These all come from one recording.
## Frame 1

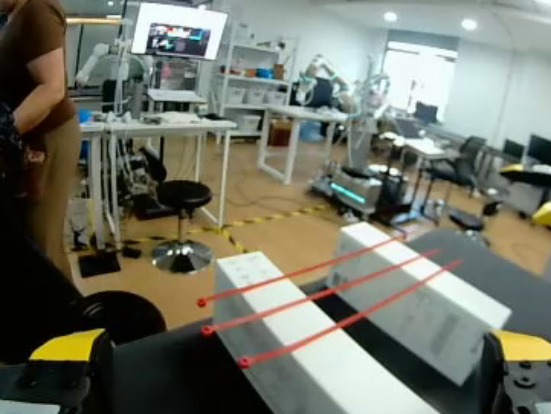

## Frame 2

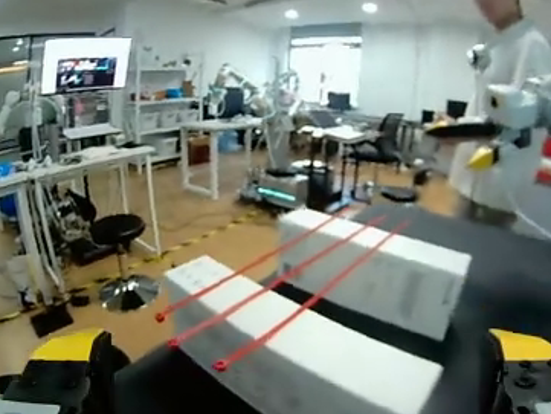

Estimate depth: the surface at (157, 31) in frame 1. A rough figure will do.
1.8 metres
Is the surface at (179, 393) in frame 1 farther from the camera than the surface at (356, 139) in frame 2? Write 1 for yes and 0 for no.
0
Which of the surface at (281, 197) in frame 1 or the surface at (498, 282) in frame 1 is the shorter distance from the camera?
the surface at (498, 282) in frame 1
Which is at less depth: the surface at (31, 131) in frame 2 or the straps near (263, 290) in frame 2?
the straps near (263, 290) in frame 2
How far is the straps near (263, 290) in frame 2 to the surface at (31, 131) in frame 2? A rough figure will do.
2.9 metres
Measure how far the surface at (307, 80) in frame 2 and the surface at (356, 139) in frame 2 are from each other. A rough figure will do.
3.8 metres
